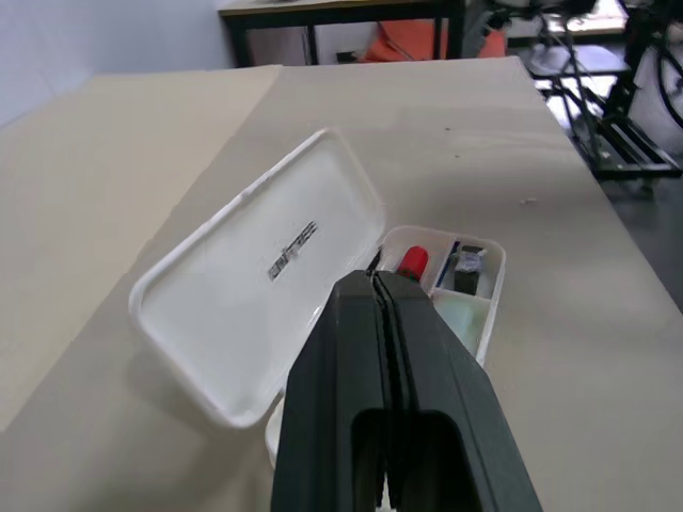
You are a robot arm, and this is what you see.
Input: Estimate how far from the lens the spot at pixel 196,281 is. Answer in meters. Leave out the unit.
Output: 0.187
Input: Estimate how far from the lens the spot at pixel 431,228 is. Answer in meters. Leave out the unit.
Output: 0.341
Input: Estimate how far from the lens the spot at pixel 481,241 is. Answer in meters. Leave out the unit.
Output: 0.318
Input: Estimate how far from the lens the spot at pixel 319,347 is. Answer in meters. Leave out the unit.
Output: 0.070
